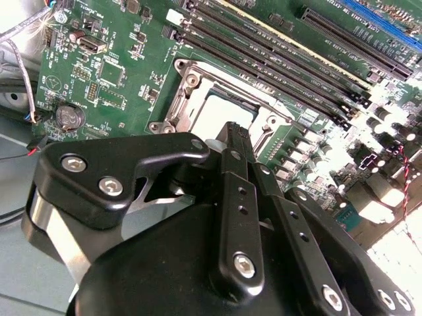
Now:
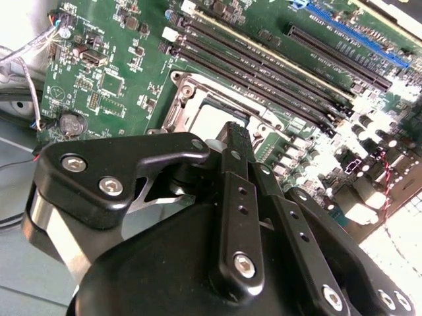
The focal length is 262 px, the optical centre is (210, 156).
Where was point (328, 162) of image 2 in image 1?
[340, 158]
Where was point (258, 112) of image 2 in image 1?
[267, 103]
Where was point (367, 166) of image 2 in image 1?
[383, 162]
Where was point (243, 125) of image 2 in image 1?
[252, 118]
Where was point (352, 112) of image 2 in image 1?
[369, 102]
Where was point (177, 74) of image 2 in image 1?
[181, 62]
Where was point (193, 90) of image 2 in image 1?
[199, 79]
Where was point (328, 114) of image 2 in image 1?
[342, 106]
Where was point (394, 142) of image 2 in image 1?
[412, 135]
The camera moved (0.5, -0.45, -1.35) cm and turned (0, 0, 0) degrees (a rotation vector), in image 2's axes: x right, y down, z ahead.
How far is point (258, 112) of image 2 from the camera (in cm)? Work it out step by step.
In image 1: (267, 103)
Lens distortion: small
With the camera's turn undone = (267, 103) rotated by (0, 0, 0) degrees = (267, 103)
Shift in x = 267 - 258 = 9 px, too small to triangulate
Depth by eye ~ 21.4 cm
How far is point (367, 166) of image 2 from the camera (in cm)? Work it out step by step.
In image 1: (383, 162)
Lens distortion: small
With the camera's turn undone = (383, 162) rotated by (0, 0, 0) degrees = (383, 162)
Shift in x = 383 - 367 = 16 px
Pixels from centre = 383 - 210 = 173 px
Depth = (focal length * move right - pixels from centre * move ahead) / shift = (262 * 0.5 - 173 * (-1.35)) / 16 = (131 - (-233.55)) / 16 = 364.55 / 16 = 22.8 cm
